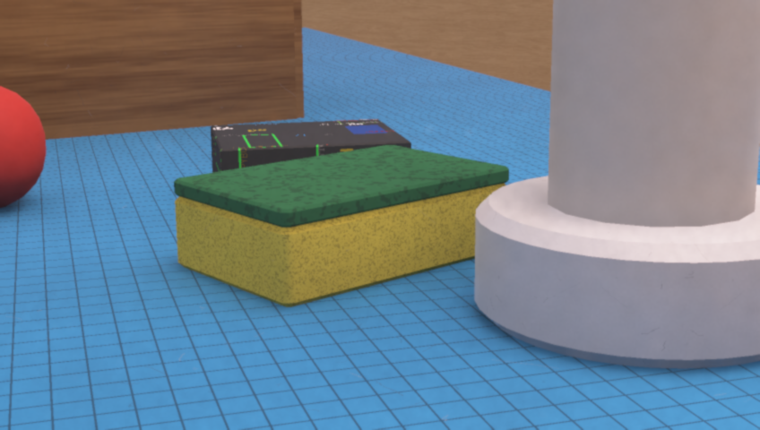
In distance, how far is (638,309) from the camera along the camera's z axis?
11.47 inches

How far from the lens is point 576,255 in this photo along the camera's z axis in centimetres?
29.5

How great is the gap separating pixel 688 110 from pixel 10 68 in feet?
1.55

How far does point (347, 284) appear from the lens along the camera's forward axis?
0.36m

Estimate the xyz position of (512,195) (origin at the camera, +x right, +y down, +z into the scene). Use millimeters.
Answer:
(42, -6, 348)

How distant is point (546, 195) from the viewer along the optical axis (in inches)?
13.69

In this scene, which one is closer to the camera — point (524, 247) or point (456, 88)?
point (524, 247)

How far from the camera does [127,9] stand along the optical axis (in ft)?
2.23

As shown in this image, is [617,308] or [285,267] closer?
[617,308]

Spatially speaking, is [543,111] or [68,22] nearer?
[68,22]

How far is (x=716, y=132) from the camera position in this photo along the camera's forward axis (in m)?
0.30

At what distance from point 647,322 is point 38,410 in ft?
0.52

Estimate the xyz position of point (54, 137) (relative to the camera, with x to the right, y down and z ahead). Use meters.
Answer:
(-0.201, -0.048, 0.676)

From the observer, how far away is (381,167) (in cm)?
40.7

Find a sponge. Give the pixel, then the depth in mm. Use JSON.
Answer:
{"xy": [332, 220], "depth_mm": 355}

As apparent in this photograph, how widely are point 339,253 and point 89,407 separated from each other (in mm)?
108

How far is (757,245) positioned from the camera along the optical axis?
29.2cm

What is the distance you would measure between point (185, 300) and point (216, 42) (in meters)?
0.38
